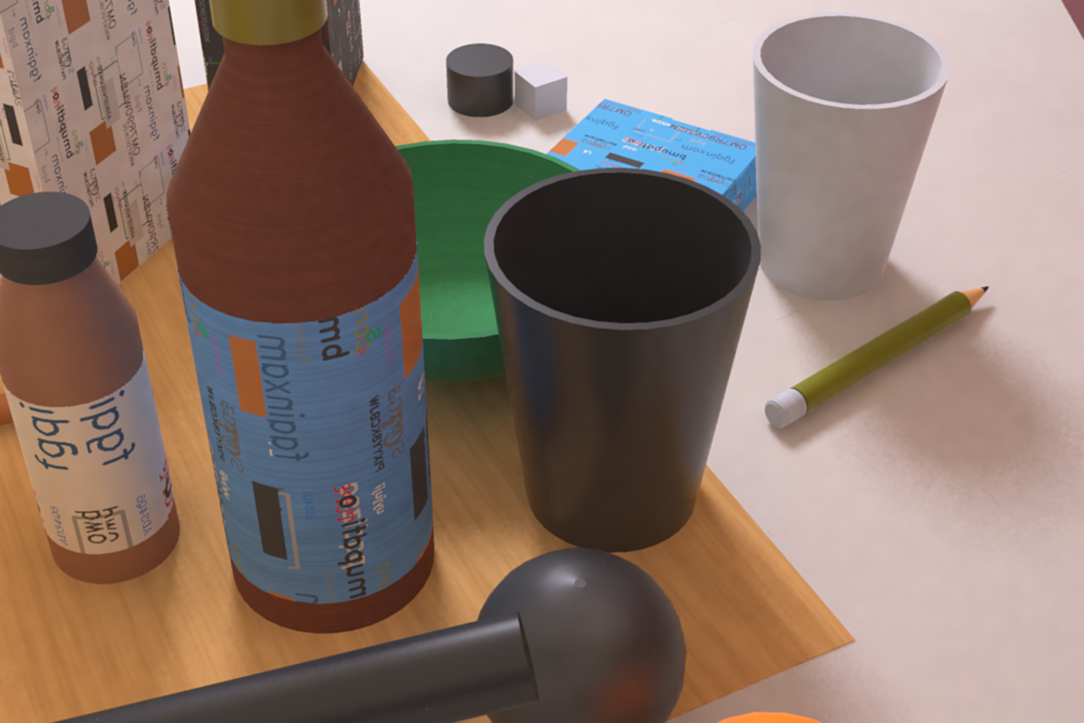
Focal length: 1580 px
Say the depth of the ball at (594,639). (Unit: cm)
Roughly 44.3 cm.
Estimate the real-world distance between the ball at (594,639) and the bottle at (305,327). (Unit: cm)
Roughly 11.9 cm.
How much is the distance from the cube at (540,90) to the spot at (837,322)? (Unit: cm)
Roughly 20.2 cm.
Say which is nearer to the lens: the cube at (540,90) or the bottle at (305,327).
The bottle.
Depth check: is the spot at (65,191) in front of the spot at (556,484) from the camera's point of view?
No.
